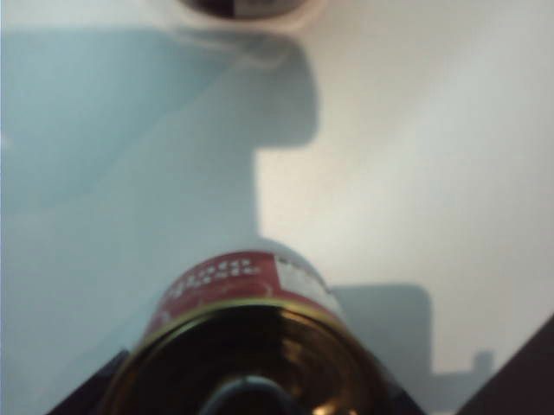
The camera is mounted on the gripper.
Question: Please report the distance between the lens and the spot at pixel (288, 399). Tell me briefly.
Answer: Depth: 0.075 m.

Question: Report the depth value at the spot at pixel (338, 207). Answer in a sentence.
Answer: The camera is 0.106 m from the spot at pixel (338, 207).

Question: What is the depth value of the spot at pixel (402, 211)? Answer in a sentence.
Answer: The camera is 0.109 m from the spot at pixel (402, 211).

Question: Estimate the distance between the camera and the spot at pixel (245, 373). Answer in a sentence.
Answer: I'd say 0.075 m.

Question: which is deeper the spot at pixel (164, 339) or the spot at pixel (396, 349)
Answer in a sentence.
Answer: The spot at pixel (396, 349) is further away.

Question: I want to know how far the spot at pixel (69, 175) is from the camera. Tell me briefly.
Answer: Estimated at 0.097 m.

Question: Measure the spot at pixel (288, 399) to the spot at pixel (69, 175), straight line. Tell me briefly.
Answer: Looks like 0.073 m.

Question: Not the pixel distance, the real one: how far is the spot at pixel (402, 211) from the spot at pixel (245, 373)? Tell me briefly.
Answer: Around 0.060 m.

